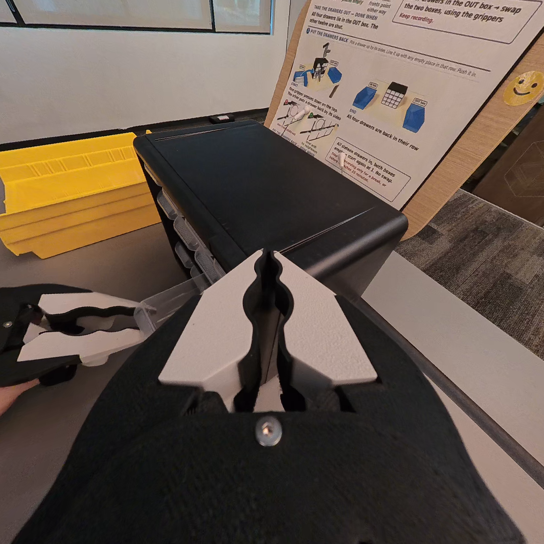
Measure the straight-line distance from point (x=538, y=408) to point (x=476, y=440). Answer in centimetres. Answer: 11.4
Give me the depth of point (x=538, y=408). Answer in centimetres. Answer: 31.0
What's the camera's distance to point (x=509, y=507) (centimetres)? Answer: 24.6
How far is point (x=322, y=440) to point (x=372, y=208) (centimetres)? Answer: 19.8
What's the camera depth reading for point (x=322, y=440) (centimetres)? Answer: 4.9
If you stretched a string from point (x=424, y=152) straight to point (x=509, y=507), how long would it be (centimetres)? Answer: 39.9
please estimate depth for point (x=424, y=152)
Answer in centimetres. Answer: 26.0
